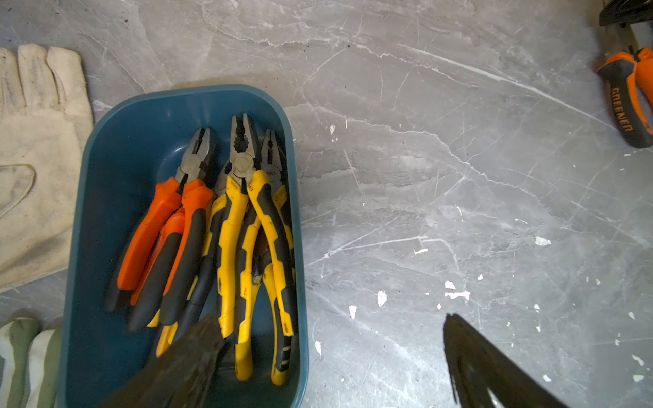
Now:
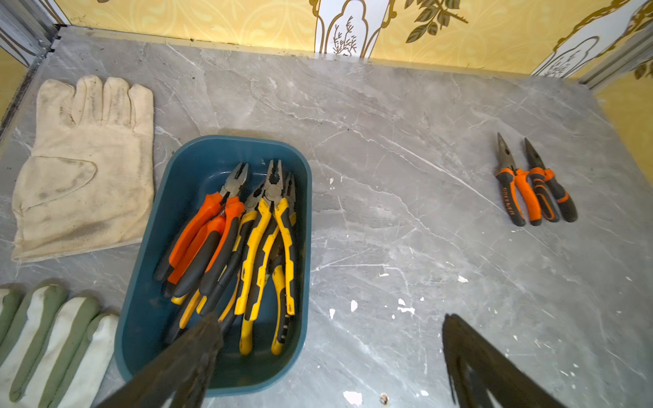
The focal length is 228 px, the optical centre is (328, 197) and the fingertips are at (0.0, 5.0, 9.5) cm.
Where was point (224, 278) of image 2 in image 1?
[198, 293]
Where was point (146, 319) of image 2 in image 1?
[106, 360]
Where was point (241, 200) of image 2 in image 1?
[206, 182]
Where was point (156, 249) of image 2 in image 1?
[101, 270]
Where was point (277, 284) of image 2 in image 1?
[270, 290]
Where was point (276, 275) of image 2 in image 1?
[267, 278]
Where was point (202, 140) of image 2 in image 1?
[125, 107]
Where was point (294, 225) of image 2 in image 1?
[285, 205]
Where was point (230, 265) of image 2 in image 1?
[202, 275]
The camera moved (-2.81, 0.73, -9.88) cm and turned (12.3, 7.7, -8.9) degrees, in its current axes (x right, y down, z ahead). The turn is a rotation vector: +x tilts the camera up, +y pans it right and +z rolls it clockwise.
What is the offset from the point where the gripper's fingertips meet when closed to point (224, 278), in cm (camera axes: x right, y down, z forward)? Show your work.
Match in image 1: (198, 293)
Lens distortion: small
With the camera's turn undone = (198, 293) rotated by (-12.3, -7.7, 8.9) degrees = (112, 341)
Disparity in x = 112 − 224 = -112 px
Pixels from centre = 112 − 328 = -216 px
Depth = (focal length × move right − pixels from centre × move ahead) / disparity = (228 × (-2.81) − (-216) × (-9.88)) / (-112) = (-640.68 − 2134.08) / (-112) = -2774.76 / (-112) = 24.8 cm
Right of the camera ≈ -11.2 cm
Down from the camera ≈ 8.2 cm
From the fingertips = (right, down, depth) − fingertips = (-11.2, 8.2, 24.8) − (0.0, 5.0, 9.5) = (-11.2, 3.2, 15.3) cm
Between the fingers? no
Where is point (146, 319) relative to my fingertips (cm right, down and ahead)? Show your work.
Match in image 1: (106, 360)
Lens distortion: small
With the camera's turn undone = (106, 360) rotated by (-12.3, -7.7, 8.9) degrees = (-65, 435)
Disparity in x = -65 − 146 = -211 px
Pixels from centre = -65 − 328 = -393 px
Depth = (focal length × move right − pixels from centre × move ahead) / disparity = (228 × (-2.81) − (-393) × (-9.88)) / (-211) = (-640.68 − 3882.84) / (-211) = -4523.52 / (-211) = 21.4 cm
Right of the camera ≈ -17.1 cm
Down from the camera ≈ 10.8 cm
From the fingertips = (right, down, depth) − fingertips = (-17.1, 10.8, 21.4) − (0.0, 5.0, 9.5) = (-17.1, 5.8, 11.9) cm
Between the fingers? no
